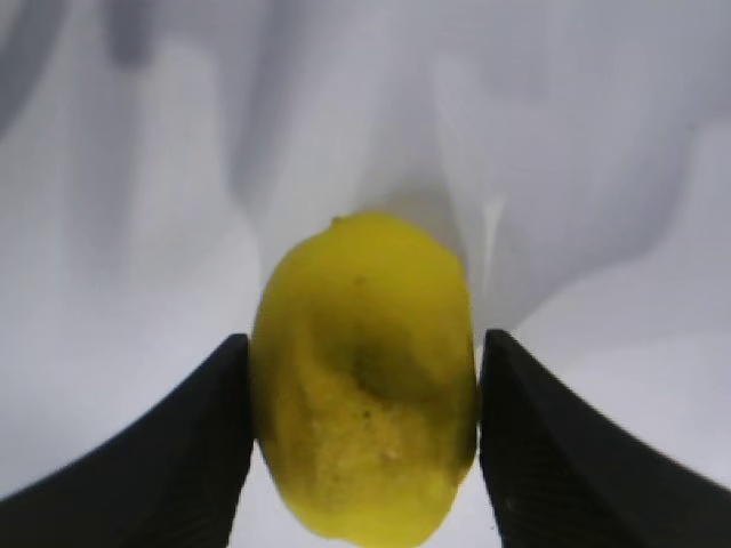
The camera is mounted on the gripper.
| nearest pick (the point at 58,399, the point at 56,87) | The point at 56,87 |
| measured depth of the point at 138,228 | 5.6 inches |
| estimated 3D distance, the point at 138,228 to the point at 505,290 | 3.6 inches |
